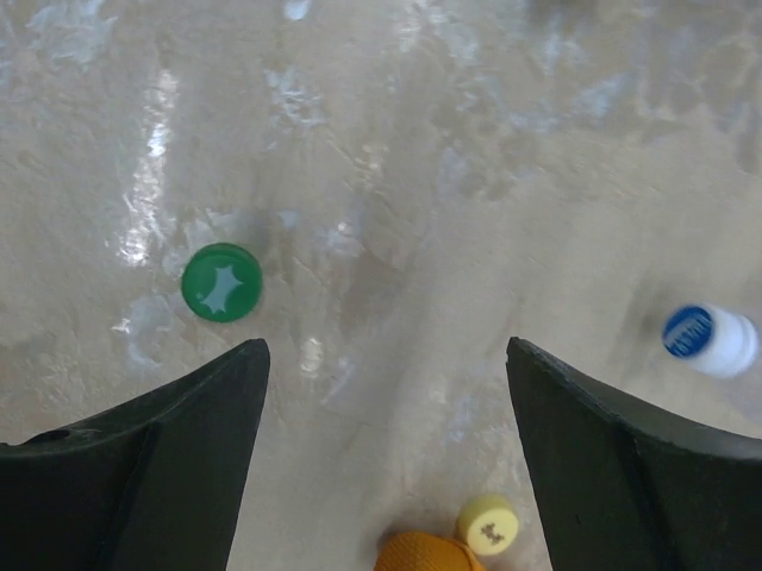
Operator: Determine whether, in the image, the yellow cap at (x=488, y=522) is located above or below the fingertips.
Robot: below
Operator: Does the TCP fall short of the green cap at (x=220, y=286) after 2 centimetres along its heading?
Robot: yes
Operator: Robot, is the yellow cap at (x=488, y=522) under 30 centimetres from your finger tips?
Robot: yes
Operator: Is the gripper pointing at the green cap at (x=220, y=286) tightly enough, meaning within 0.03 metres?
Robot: no
